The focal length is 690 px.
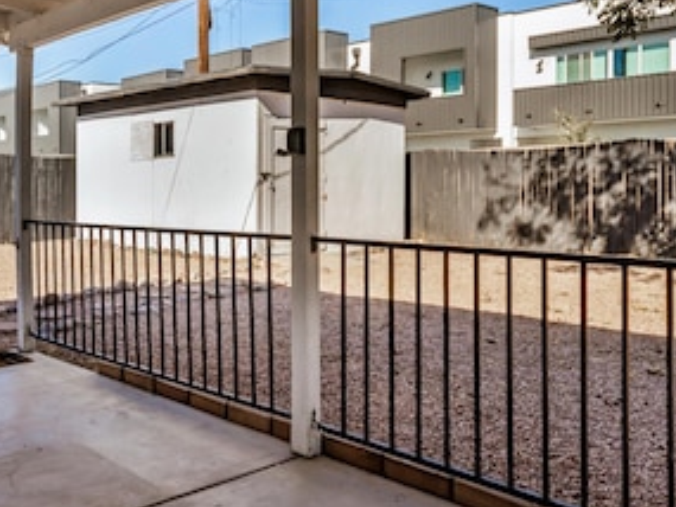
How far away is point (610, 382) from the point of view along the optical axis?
4.52 metres

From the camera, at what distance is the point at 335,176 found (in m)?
10.0

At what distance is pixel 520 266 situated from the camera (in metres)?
9.46

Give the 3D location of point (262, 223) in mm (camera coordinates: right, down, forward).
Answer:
(-1087, -418, 9543)

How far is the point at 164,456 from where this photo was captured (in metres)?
2.94

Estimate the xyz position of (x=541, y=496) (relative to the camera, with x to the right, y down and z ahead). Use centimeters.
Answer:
(65, 81, 271)

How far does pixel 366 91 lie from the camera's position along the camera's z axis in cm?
1019

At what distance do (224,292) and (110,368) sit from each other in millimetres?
3076

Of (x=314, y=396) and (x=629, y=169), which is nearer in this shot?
(x=314, y=396)

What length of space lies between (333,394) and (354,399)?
13 centimetres

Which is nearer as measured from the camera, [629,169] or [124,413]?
[124,413]

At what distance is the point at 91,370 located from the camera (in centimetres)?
414

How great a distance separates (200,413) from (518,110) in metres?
14.3

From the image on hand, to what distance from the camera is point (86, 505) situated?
2428 millimetres

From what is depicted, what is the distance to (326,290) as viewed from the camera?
830cm

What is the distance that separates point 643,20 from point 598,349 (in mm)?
2394

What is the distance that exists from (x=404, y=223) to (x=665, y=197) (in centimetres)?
366

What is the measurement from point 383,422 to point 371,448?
22.1 inches

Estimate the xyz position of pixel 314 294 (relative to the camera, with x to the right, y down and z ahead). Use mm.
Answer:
(-126, 170, 3073)

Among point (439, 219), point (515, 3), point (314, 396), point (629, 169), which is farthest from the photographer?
point (515, 3)

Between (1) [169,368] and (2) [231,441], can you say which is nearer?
(2) [231,441]

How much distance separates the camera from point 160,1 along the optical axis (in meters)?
3.49

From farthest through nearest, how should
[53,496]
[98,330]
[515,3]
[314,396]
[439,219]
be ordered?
[515,3], [439,219], [98,330], [314,396], [53,496]
